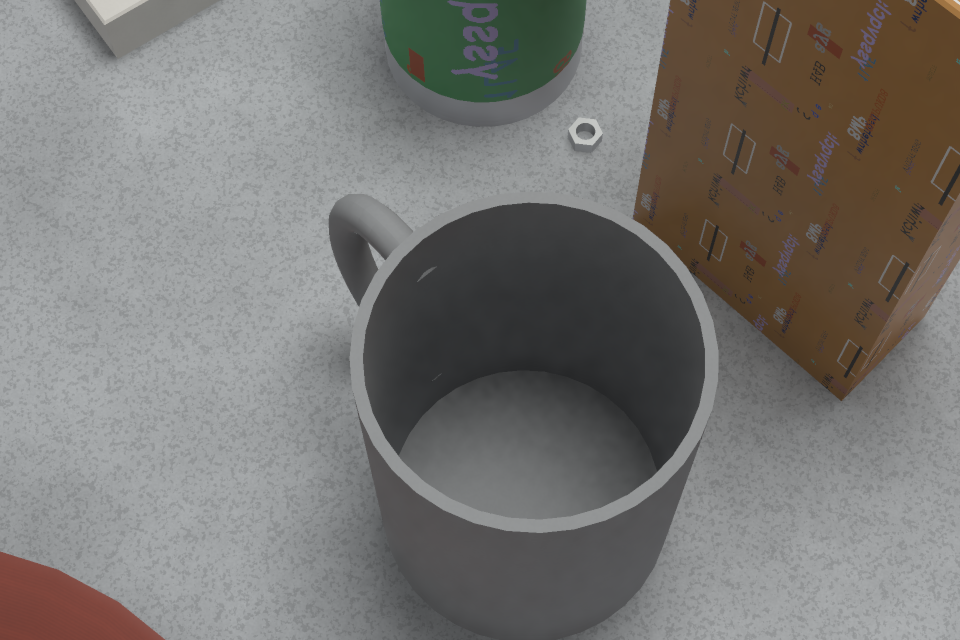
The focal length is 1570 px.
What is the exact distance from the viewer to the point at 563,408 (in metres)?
0.463

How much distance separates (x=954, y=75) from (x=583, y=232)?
0.098 m

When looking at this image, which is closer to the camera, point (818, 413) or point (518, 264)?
point (518, 264)

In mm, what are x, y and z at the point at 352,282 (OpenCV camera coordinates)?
(-35, -10, 435)

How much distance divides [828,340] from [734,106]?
0.280 feet

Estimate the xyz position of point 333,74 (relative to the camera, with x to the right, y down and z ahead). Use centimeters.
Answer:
(-4.8, -8.1, 51.5)

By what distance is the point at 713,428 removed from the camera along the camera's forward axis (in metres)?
0.464

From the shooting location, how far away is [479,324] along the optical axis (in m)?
0.431

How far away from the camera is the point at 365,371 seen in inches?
14.29

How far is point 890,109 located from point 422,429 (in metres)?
0.176

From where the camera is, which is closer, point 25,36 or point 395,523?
point 395,523

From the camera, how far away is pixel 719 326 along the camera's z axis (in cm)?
47.8

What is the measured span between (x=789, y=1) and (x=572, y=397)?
156 millimetres

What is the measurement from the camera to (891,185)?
366mm

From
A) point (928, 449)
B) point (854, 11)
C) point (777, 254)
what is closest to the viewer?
point (854, 11)

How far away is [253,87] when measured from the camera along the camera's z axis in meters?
0.514

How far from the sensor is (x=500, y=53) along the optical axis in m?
0.469
